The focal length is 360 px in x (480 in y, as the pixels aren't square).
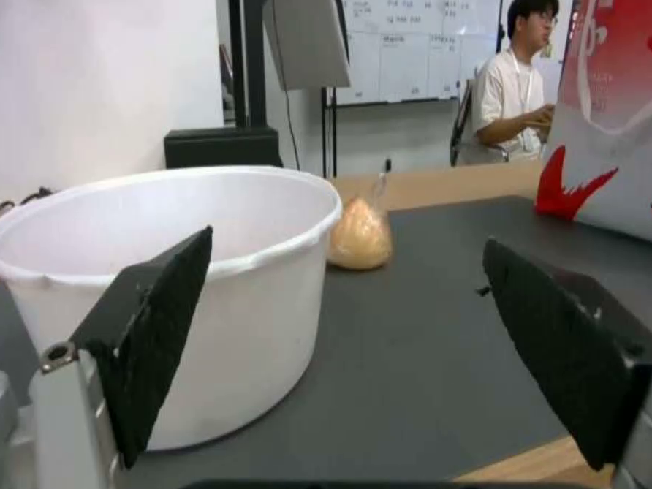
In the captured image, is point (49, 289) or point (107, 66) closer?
point (49, 289)

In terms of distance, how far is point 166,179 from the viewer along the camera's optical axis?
1.158ft

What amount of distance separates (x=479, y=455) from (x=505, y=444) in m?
0.020

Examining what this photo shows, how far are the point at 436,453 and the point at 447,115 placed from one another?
3.529 metres

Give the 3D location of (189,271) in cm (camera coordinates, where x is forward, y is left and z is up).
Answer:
(11.1, 4.3, -0.6)

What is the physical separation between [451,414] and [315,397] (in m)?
0.093

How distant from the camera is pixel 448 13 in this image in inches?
118.99

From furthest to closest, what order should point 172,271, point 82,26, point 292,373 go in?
point 82,26 → point 292,373 → point 172,271

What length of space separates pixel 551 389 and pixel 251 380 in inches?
6.50

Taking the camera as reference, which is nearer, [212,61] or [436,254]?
[436,254]

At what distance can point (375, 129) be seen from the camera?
3233mm

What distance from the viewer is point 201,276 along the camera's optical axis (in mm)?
122

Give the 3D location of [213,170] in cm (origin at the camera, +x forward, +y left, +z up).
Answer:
(36.8, 11.7, 5.7)

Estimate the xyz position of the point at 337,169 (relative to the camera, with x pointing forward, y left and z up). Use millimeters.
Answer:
(3184, -100, 502)

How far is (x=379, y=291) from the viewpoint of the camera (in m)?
0.378

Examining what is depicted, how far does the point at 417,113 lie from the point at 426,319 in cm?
322.3

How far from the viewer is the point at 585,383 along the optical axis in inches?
3.26

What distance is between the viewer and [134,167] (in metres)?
0.710

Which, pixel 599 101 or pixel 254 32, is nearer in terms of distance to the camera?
pixel 599 101

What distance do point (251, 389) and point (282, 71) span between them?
193.1cm

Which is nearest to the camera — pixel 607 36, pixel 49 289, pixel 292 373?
pixel 49 289

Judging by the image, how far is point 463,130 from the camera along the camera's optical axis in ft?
7.461

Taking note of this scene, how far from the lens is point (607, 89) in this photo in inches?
17.25
